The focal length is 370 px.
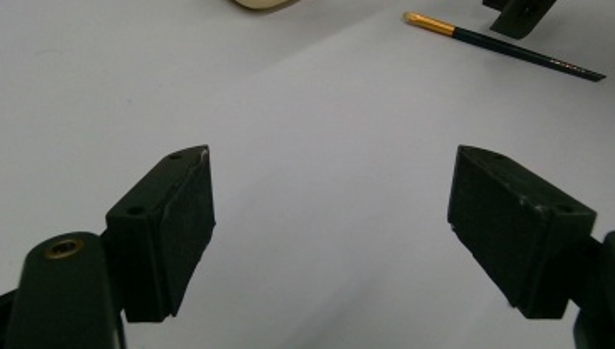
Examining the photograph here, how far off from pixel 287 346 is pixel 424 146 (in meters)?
0.131

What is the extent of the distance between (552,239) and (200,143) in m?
0.170

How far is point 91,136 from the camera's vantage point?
0.649 feet

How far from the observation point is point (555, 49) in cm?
27.9

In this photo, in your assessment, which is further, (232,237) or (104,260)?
(232,237)

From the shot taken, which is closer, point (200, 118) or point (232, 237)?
point (232, 237)

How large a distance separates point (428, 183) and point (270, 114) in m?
0.098

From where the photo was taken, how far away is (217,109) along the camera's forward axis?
0.216 meters

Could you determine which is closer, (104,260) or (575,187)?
(104,260)

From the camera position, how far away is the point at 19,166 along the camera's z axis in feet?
0.600

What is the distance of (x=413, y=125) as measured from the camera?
0.718 feet

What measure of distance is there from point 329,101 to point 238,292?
0.418 ft

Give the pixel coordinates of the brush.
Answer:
[501,49]

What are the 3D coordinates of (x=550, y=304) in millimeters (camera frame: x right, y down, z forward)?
(52, 28, 77)

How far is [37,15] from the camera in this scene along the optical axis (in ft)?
0.860

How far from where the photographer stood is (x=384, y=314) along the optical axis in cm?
15.1

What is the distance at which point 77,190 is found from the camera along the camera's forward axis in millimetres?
177

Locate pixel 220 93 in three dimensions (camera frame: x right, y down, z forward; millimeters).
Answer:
(-54, -50, 225)
